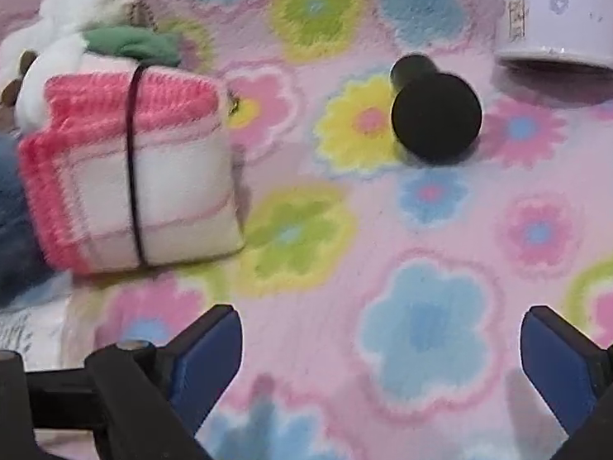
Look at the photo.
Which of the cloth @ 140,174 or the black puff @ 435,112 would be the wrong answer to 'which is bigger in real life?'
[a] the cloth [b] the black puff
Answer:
b
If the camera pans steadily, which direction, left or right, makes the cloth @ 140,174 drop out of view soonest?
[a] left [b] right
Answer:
b
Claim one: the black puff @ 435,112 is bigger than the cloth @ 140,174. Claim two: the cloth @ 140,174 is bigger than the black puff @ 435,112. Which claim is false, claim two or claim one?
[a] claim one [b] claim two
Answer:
a
